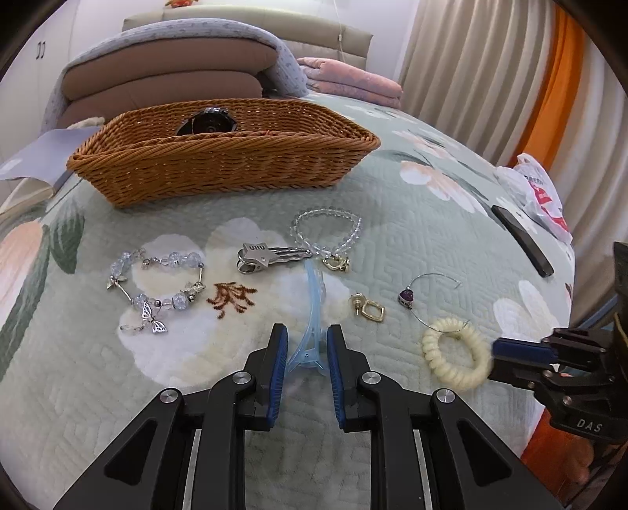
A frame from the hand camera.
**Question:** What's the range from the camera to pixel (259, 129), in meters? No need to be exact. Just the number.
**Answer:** 0.29

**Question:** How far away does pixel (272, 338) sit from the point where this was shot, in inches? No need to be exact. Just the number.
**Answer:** 4

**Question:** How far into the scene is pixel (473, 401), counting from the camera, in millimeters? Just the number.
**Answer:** 112

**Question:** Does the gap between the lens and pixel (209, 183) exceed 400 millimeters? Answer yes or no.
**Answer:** No

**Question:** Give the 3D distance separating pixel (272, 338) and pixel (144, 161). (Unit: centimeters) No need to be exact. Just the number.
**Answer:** 15

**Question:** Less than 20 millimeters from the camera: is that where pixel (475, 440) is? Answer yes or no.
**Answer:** No

